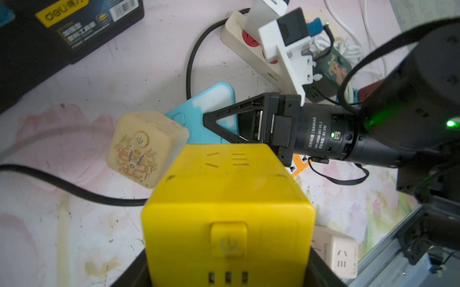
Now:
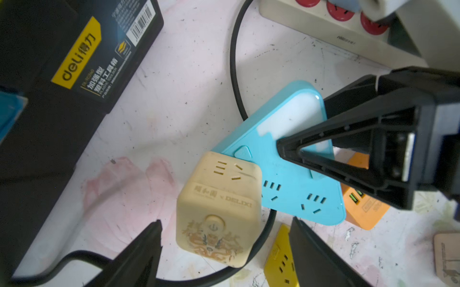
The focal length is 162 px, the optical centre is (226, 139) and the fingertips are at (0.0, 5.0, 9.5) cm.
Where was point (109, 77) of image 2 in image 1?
[83, 34]
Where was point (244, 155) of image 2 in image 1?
[180, 120]
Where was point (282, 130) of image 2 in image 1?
[208, 107]
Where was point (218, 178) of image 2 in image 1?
[154, 117]
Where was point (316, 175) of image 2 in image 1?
[224, 142]
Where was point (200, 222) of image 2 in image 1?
[131, 137]
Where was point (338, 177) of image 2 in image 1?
[233, 141]
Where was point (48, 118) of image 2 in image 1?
[19, 41]
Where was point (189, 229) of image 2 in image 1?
[120, 143]
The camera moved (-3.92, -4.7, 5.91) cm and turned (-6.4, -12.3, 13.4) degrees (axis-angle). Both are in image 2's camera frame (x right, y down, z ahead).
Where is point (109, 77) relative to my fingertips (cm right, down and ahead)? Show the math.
Match in image 1: (83, 34)
Lens distortion: small, but non-square pixels can throw off triangulation
Estimated depth ≈ 16.0 cm
Right of the camera ≈ -11.7 cm
Down from the camera ≈ -5.8 cm
From the fingertips = (right, down, depth) − fingertips = (-11.7, -5.8, 16.0) − (0.0, 5.0, 9.5) = (-11.7, -10.8, 6.5) cm
Between the fingers? no
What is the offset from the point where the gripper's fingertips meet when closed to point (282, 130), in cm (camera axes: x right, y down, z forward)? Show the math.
Match in image 1: (208, 107)
Lens distortion: small
With the camera's turn undone = (208, 107) rotated by (6.4, 12.3, -13.4) degrees = (233, 89)
Disparity in x = 233 − 282 = -49 px
Pixels from centre = 233 − 226 = 7 px
Depth = (focal length × move right − pixels from centre × move ahead) ÷ disparity = (162 × (-3.92) − 7 × 5.91) ÷ (-49) = (-635.04 − 41.37) ÷ (-49) = -676.41 ÷ (-49) = 13.8 cm
Right of the camera = (x − centre x) × depth ÷ focal length = (282 − 226) × 13.8 ÷ 162 = 4.8 cm
Down from the camera = (y − centre y) × depth ÷ focal length = (130 − 139) × 13.8 ÷ 162 = -0.8 cm
From the fingertips = (right, down, depth) − fingertips = (4.8, -0.8, 13.8) − (0.0, 5.0, 9.5) = (4.8, -5.8, 4.3) cm
Between the fingers? no
